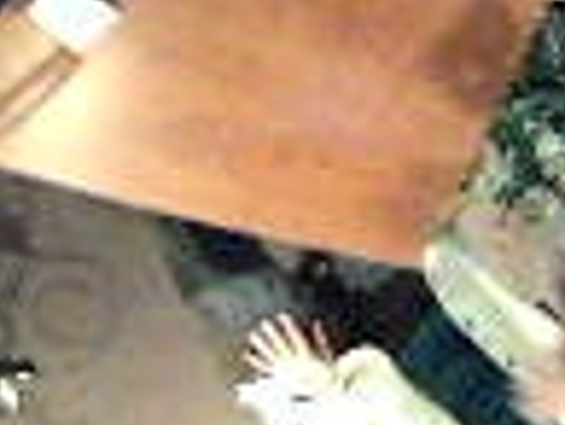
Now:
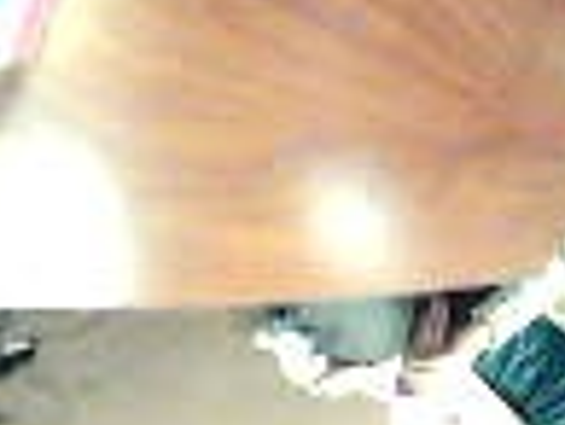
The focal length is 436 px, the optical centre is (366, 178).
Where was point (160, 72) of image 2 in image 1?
[131, 84]
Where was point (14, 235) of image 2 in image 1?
[64, 146]
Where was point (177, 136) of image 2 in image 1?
[137, 112]
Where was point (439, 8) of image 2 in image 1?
[262, 61]
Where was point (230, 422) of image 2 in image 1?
out of view
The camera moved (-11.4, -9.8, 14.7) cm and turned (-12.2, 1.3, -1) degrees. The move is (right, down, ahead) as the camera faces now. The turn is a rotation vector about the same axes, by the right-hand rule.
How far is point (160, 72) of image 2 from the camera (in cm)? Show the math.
Match in image 1: (131, 84)
Lens distortion: too large to triangulate
Depth ≈ 10.9 cm
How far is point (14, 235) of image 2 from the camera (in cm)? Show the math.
Match in image 1: (64, 146)
Lens distortion: too large to triangulate
Depth ≈ 10.3 cm
